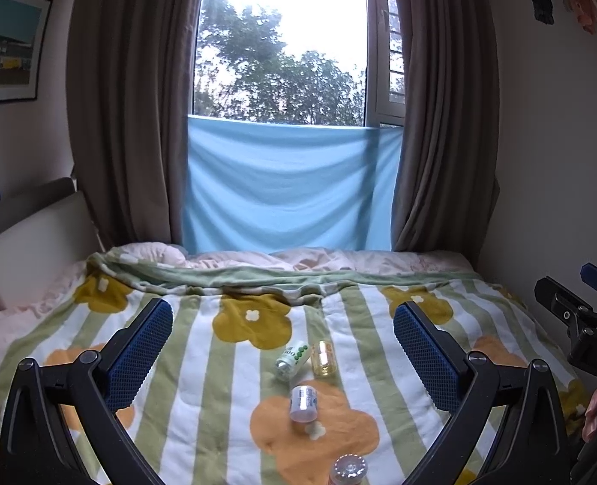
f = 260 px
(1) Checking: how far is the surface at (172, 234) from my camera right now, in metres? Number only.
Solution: 1.148
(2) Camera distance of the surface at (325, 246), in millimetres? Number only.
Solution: 1388
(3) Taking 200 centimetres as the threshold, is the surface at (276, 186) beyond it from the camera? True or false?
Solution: False.
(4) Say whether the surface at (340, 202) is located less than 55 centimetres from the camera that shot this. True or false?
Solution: False.
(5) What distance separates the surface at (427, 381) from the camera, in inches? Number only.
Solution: 3.3
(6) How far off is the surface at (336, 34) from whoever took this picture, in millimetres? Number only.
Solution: 995
